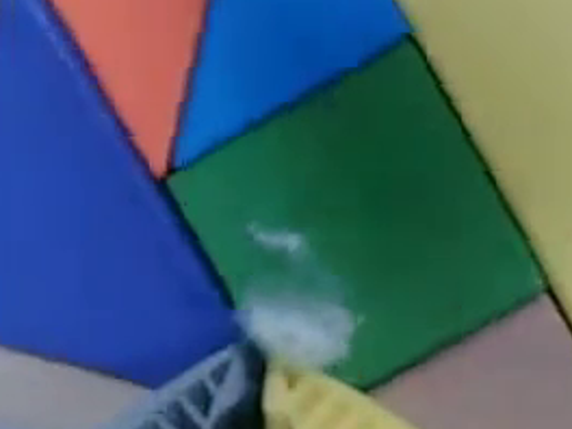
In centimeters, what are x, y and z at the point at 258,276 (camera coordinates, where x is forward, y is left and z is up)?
(14.6, 0.4, -0.9)

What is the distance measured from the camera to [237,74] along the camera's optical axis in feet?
0.47

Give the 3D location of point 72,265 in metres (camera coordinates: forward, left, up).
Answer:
(0.150, 0.032, -0.008)

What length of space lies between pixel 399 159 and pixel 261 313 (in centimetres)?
3.1

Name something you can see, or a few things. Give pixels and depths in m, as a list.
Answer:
- dark blue triangle (66, 209): 0.149 m
- green square (367, 209): 0.144 m

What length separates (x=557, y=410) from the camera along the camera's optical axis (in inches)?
5.65

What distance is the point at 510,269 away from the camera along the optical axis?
0.468ft

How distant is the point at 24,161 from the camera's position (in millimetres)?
149

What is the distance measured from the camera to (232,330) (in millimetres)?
148

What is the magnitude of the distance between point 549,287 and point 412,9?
0.04 m

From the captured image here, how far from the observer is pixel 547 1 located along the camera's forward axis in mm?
140

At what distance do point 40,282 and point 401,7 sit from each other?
6.8 cm

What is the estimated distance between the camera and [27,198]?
15.0 cm

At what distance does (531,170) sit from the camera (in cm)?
14.1

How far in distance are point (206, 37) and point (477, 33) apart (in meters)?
0.04
